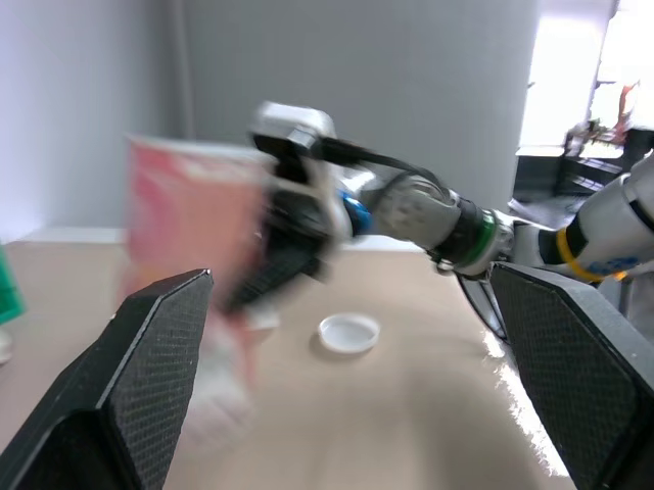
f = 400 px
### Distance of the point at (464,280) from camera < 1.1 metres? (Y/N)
Y

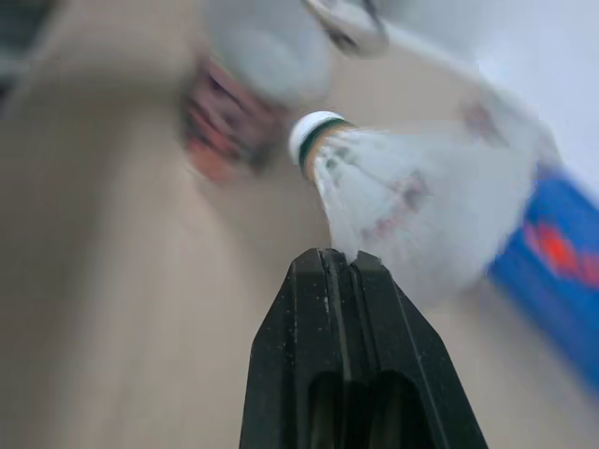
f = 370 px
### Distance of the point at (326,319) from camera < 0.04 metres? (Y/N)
N

